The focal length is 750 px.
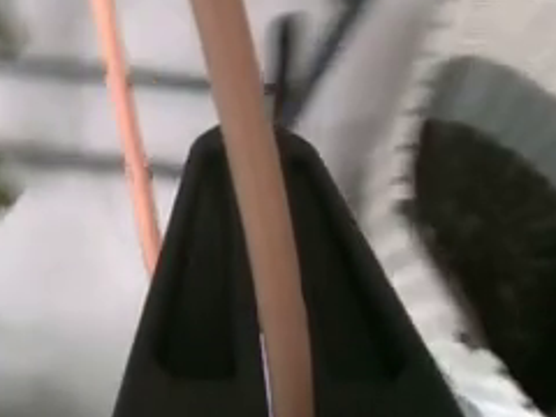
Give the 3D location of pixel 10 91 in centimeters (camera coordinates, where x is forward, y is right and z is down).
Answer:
(110.8, -41.6, -18.1)

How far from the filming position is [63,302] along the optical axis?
42.00 inches

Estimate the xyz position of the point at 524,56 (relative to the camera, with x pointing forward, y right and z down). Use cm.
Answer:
(87.5, 27.4, -17.3)

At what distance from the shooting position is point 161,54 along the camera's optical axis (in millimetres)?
1153

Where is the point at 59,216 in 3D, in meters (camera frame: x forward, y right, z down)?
(1.089, -0.330, 0.012)

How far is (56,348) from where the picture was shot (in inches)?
41.44

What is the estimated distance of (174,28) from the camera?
1.164 m

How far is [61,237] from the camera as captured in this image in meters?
1.084

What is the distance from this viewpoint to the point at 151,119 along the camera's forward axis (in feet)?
3.701

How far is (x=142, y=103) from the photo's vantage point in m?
1.127

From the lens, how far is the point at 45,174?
109.6cm

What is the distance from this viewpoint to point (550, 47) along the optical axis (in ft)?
2.758
